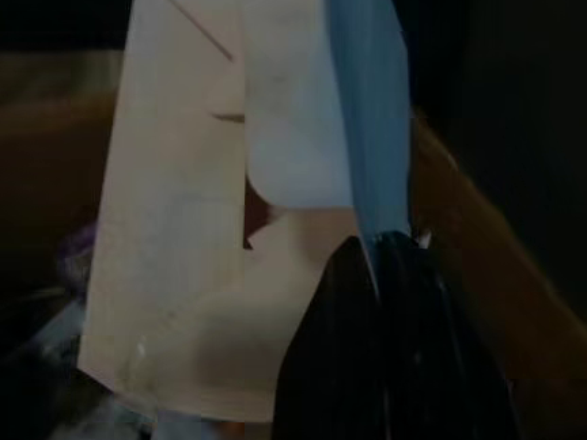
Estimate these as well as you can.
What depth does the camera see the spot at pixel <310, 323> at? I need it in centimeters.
8 centimeters

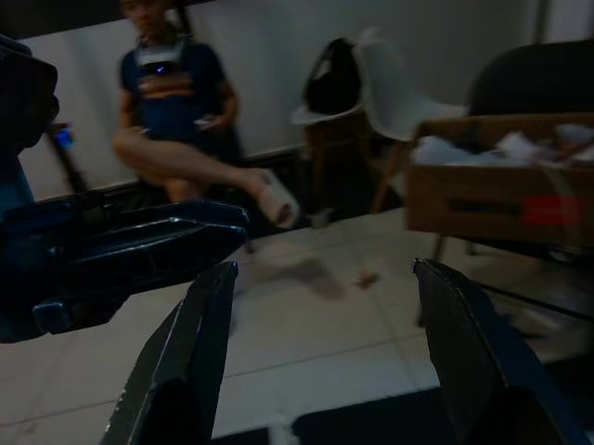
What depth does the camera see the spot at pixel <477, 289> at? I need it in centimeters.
9 centimeters

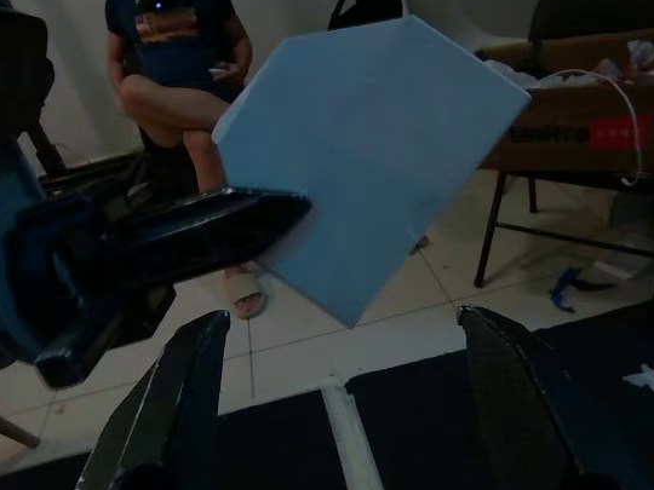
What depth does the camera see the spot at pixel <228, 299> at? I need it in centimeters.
147 centimeters

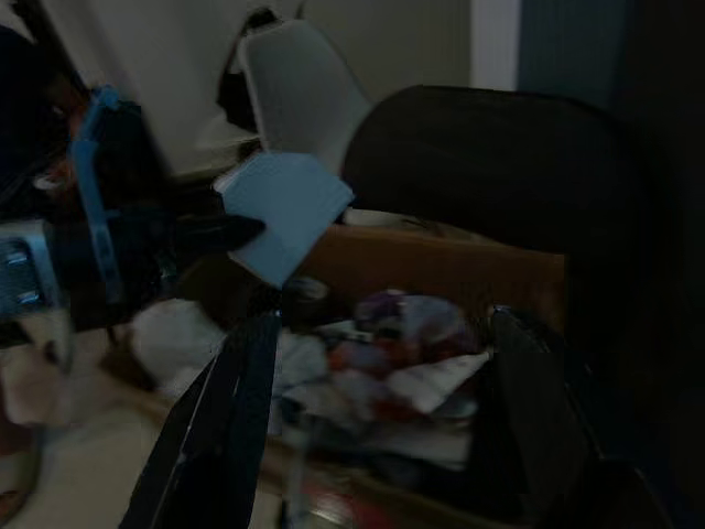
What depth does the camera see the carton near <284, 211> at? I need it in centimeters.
36 centimeters

